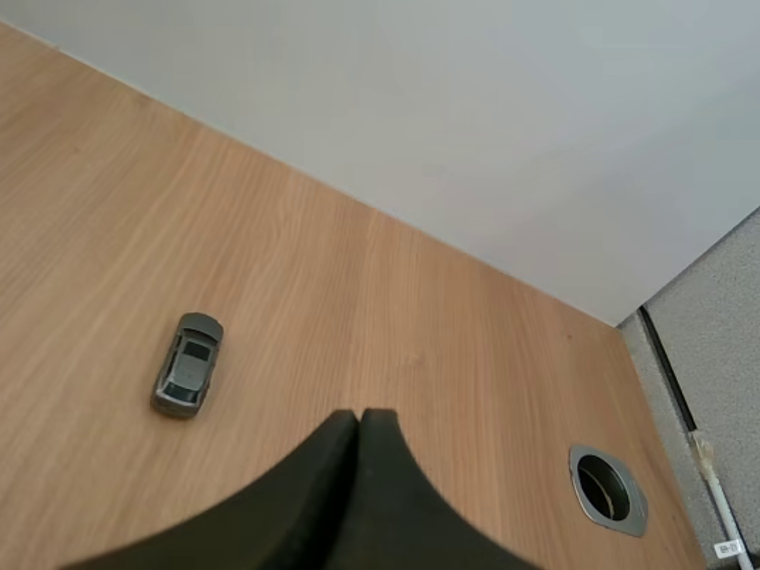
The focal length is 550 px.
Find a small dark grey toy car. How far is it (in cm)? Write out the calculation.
Pixel: (184, 381)
Endpoints: (166, 358), (211, 373)
Size in the image = sqrt((211 - 166)^2 + (373 - 358)^2) = 47 px
Real size ≈ 2.5 cm
Depth = focal length * real size / size in the image = 550 * 2.5 / 47 = 29.3 cm
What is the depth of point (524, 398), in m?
0.469
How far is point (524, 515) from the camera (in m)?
0.384
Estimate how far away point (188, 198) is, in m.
0.405
